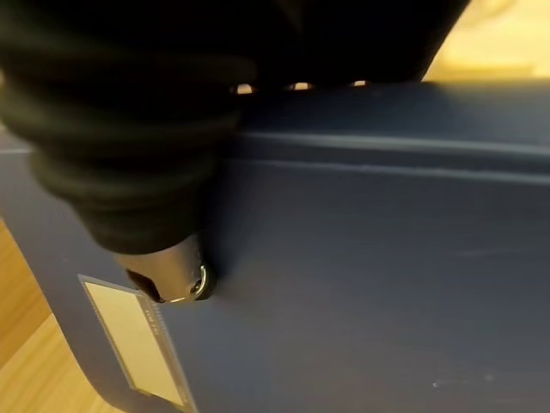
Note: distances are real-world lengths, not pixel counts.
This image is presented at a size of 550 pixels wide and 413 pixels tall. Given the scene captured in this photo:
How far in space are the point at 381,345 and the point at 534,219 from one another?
0.060 meters

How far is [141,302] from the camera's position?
0.132 metres

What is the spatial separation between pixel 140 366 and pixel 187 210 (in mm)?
127

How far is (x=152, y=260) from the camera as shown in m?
0.091

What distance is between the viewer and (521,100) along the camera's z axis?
74mm

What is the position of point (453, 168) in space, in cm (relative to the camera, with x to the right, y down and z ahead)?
(4.6, -1.2, 6.7)

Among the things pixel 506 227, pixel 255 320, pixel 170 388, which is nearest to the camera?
pixel 506 227

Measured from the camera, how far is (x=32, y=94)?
6.0cm

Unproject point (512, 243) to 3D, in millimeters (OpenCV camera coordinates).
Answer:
(64, 6, 70)

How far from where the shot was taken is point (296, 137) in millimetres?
77

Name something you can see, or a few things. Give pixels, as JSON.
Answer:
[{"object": "blue folder", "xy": [369, 285]}]

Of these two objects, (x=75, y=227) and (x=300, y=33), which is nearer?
(x=300, y=33)

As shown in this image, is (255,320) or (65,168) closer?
(65,168)

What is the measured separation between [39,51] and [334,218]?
0.079 meters

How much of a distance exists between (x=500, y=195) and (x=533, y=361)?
5.7cm

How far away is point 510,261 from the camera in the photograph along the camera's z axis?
2.84 inches

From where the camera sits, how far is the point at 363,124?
76mm

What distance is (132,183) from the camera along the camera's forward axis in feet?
0.241
